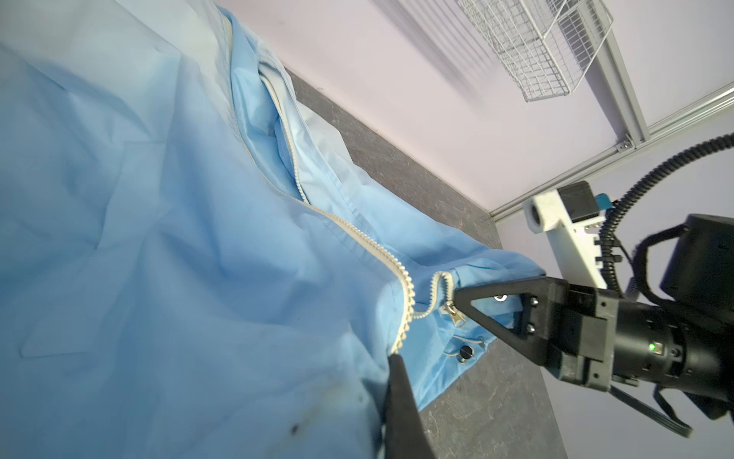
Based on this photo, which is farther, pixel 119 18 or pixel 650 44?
pixel 650 44

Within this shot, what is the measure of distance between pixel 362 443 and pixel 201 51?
0.339m

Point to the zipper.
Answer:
(358, 234)

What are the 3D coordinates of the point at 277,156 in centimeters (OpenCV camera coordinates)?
(-11.4, -7.9, 31.1)

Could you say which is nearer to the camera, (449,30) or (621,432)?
(449,30)

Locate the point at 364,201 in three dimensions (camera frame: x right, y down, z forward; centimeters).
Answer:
(-1.0, -3.0, 33.3)

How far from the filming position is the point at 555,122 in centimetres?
62.3

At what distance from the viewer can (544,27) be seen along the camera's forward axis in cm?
45.5

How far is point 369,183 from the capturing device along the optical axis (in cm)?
34.7

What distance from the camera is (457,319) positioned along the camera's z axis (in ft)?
0.841

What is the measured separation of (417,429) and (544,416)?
69.2 cm

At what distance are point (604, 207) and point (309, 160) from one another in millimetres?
287

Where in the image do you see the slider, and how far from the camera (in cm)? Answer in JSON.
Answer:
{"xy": [457, 316], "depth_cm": 25.6}

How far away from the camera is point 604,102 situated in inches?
22.89

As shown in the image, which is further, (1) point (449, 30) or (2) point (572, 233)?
(1) point (449, 30)

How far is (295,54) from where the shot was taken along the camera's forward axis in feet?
1.564

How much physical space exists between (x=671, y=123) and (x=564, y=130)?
22.3cm

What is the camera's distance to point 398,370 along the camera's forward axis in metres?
0.083

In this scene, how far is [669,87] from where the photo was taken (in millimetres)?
538
